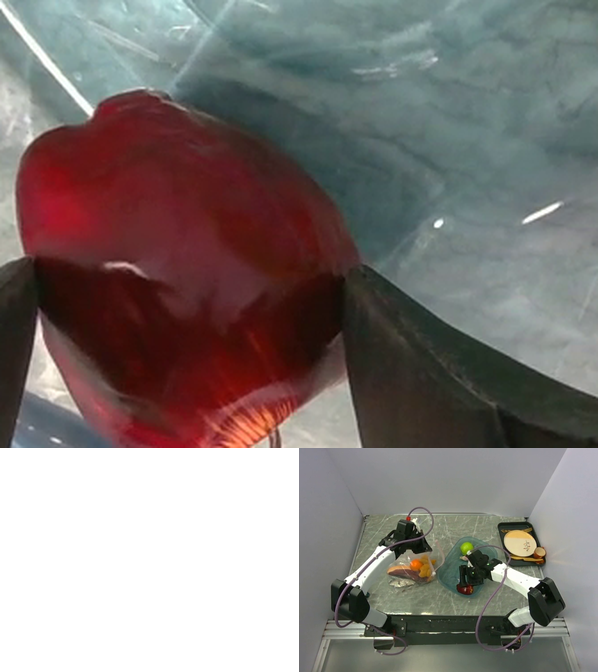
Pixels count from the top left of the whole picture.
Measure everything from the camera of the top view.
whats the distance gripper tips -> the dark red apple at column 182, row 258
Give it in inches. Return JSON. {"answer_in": 0.6}
